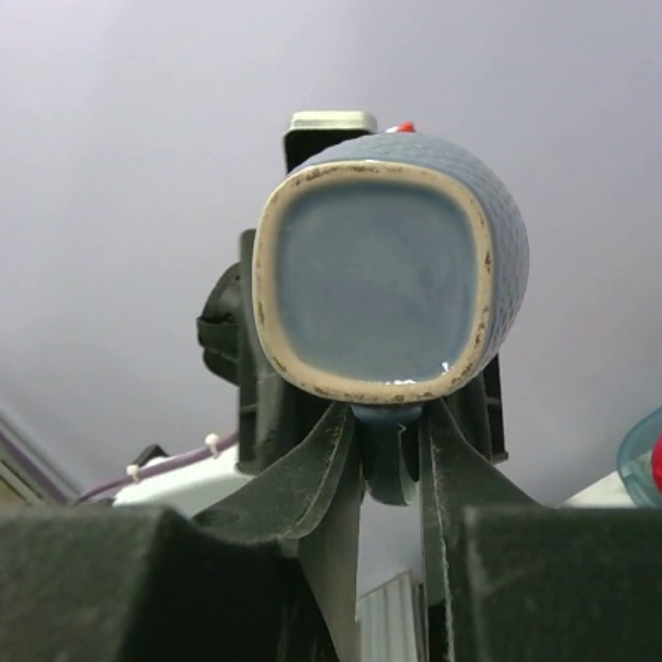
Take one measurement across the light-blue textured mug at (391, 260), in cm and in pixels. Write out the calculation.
Real size ≈ 5.0 cm
Edge pixels: (391, 133), (391, 406)
Size in the image = 406 − 133 = 273 px
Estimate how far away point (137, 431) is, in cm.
80.7
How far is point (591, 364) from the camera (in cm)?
82.2
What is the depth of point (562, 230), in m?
0.758
